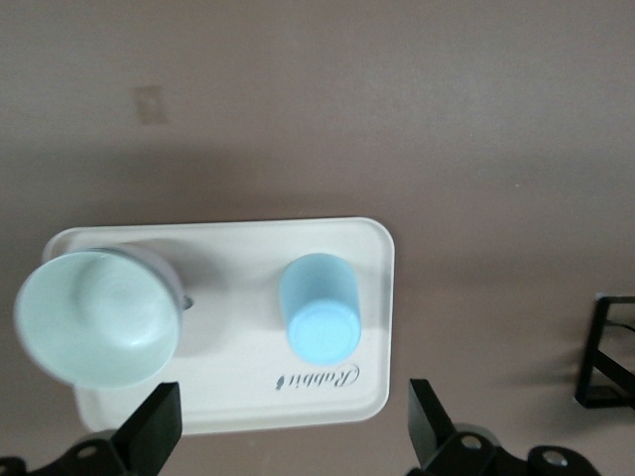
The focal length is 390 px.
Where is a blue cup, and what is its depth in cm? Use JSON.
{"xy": [318, 283], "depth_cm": 30.7}
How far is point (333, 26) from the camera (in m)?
0.31
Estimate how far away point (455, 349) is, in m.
0.40
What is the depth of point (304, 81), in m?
0.32
